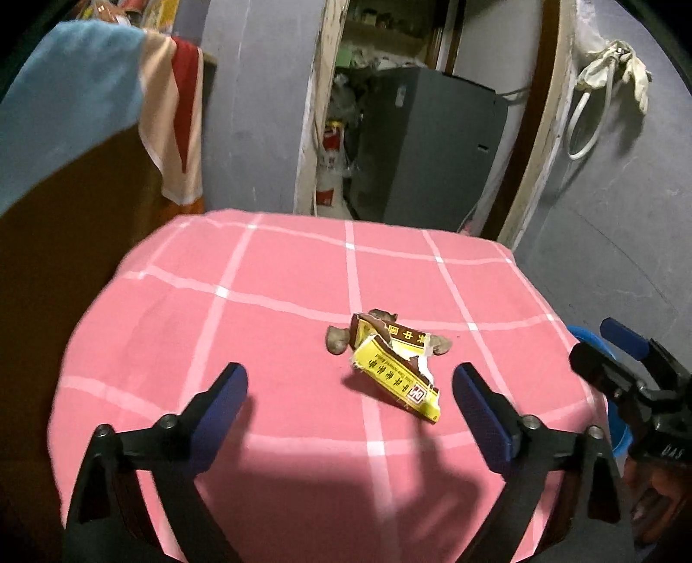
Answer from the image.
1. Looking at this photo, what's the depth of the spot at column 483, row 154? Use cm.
95.8 centimeters.
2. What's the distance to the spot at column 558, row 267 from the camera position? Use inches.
28.0 inches.
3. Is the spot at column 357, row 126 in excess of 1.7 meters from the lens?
No.
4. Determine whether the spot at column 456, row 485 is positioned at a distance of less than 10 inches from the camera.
Yes.
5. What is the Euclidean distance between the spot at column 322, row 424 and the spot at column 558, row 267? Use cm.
96.1 centimeters.
